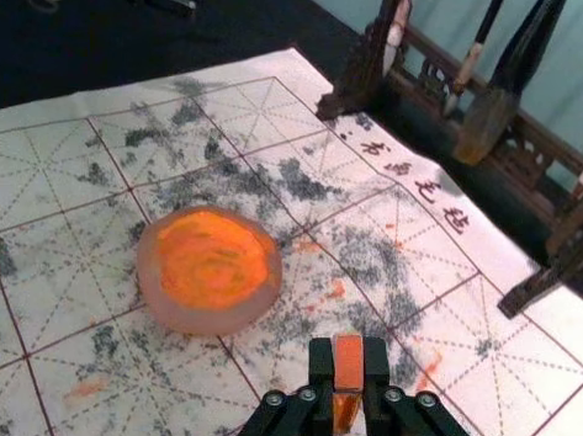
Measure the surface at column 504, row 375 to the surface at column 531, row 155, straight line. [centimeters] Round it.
16 cm.
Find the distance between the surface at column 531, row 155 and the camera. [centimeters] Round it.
34 cm.
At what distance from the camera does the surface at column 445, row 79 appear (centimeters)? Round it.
39 cm.
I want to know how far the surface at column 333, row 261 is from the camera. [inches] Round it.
14 in.
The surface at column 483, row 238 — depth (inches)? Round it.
15 in.
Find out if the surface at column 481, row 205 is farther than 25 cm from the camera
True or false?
True.
